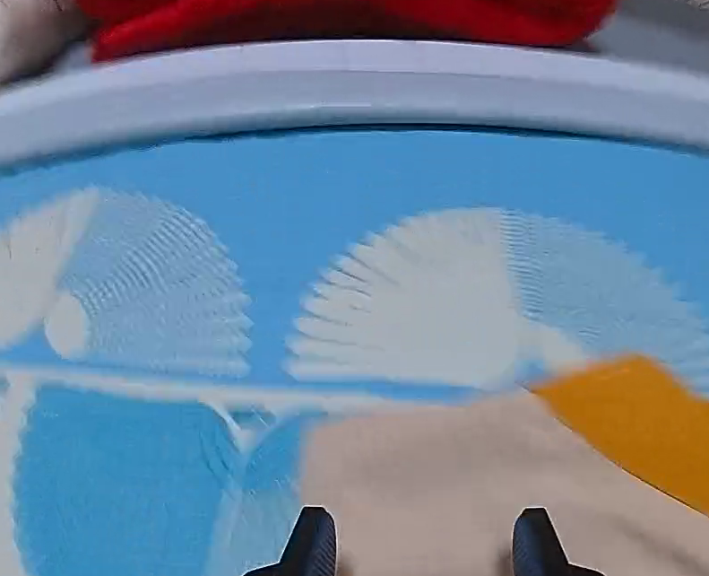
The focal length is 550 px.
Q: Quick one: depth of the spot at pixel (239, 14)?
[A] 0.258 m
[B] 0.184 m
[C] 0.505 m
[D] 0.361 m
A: [C] 0.505 m
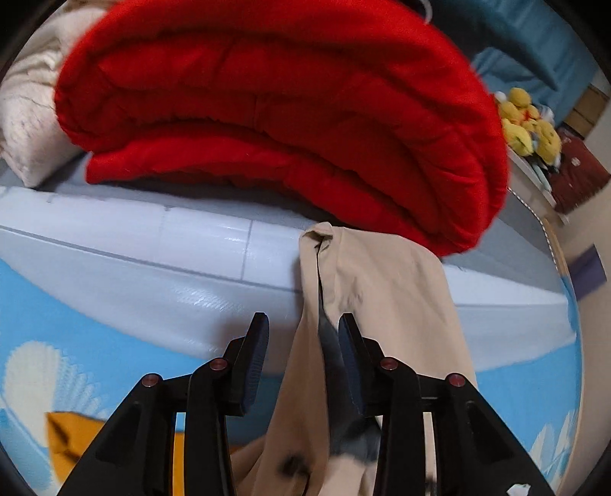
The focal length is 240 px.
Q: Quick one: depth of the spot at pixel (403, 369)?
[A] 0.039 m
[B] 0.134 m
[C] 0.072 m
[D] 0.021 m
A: [C] 0.072 m
